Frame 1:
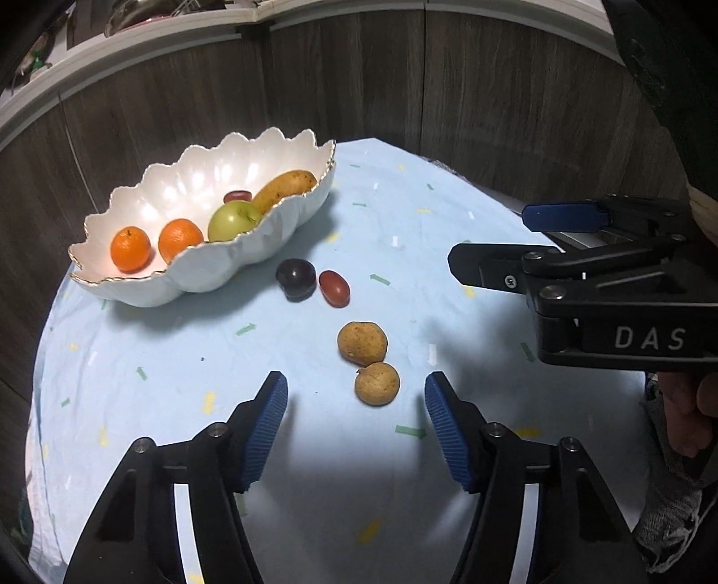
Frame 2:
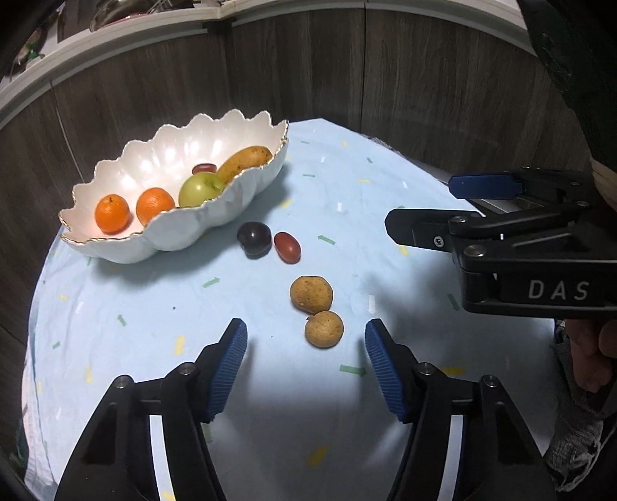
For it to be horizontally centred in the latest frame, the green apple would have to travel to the right.
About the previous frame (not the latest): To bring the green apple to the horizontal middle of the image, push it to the right.
